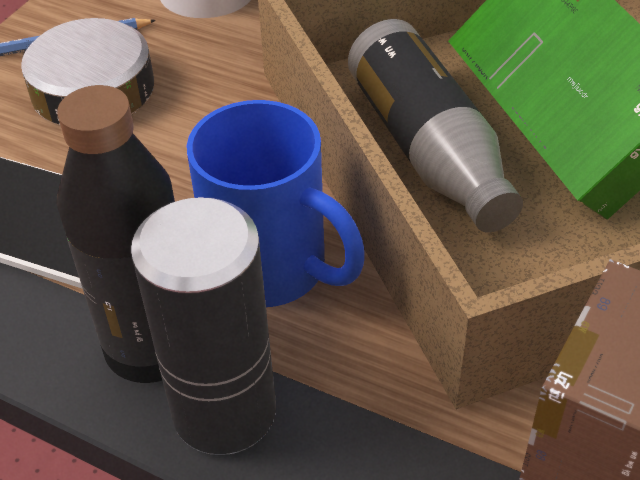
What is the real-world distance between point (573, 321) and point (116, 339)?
0.747 ft

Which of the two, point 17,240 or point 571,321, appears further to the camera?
point 17,240

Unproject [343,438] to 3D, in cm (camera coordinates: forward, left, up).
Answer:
(49.6, -1.2, -10.0)

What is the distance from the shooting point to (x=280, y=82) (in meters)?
0.659

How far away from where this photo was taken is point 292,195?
1.634ft

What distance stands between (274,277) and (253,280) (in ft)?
0.406

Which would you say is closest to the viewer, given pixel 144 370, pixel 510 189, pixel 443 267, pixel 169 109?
pixel 443 267

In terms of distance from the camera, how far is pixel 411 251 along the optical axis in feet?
1.640

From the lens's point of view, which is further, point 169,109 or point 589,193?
point 169,109

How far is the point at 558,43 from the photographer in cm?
60.6

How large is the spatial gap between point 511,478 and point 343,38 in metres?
0.340

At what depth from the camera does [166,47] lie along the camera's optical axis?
2.368ft

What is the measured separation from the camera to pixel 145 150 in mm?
442

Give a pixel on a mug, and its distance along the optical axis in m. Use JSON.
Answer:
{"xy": [280, 206], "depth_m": 0.499}

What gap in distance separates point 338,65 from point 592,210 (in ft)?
0.692

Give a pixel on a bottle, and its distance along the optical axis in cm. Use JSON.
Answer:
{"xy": [109, 220], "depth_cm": 43.4}

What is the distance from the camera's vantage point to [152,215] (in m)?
0.418

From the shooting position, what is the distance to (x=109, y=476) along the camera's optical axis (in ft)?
4.367

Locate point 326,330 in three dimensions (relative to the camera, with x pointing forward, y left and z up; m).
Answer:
(0.542, -0.004, -0.050)
